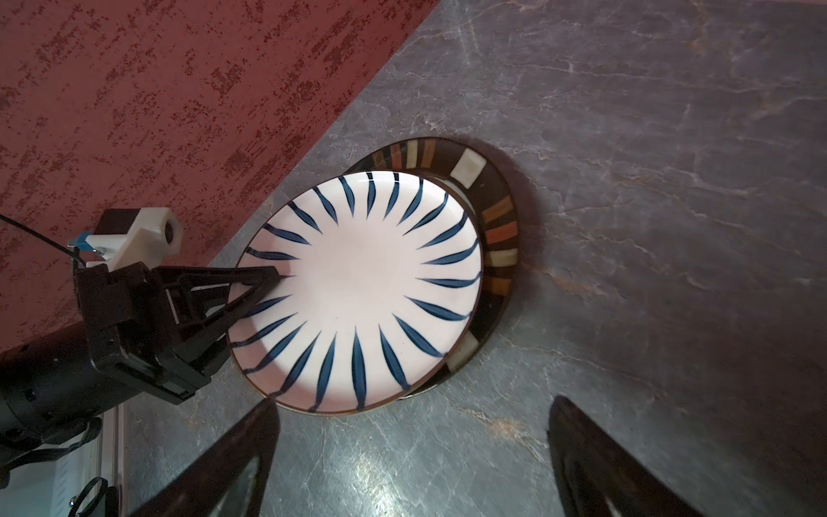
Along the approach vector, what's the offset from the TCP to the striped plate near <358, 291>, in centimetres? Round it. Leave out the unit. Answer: 14
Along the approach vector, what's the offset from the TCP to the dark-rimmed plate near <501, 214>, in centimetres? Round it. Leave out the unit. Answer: 15
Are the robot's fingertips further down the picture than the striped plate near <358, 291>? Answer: yes
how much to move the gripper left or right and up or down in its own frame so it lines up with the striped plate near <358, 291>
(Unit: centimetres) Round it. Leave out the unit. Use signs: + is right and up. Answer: -4, -5
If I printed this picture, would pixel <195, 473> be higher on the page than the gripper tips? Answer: no
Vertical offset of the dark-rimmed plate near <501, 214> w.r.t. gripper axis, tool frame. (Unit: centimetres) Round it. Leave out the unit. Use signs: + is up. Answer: 1
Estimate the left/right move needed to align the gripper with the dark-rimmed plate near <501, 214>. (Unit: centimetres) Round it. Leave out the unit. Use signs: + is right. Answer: 7
